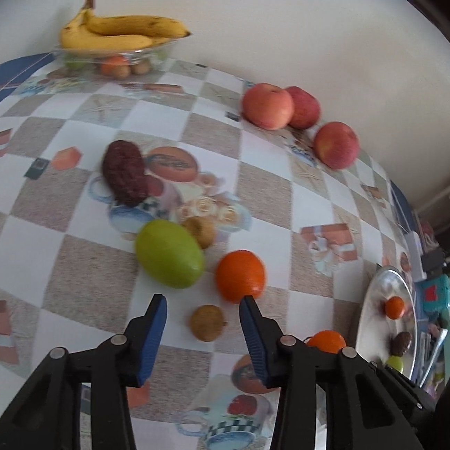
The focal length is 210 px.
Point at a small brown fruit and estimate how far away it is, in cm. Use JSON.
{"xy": [206, 323], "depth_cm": 13.0}
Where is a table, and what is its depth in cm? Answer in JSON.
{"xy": [93, 242], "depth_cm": 14.7}
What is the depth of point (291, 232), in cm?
20.2
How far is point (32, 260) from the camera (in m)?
0.13
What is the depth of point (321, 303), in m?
0.19
